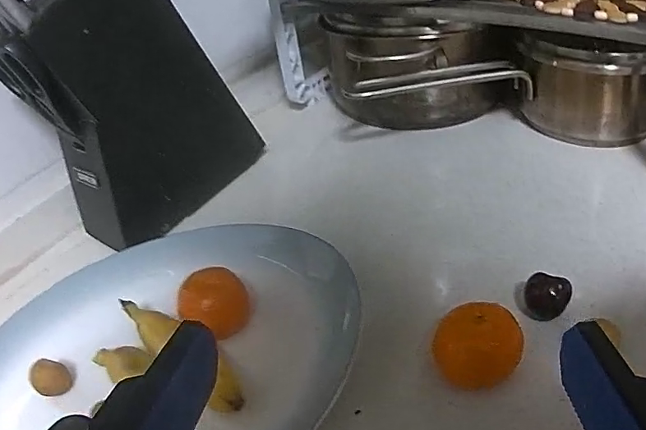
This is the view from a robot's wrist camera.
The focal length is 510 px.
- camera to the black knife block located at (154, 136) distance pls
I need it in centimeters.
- 35.9 cm.
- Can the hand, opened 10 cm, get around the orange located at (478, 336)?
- Yes.
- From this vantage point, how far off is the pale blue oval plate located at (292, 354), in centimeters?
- 27.8 cm.
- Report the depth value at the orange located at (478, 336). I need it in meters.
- 0.241 m.
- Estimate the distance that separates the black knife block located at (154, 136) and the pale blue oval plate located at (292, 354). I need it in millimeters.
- 202 mm.
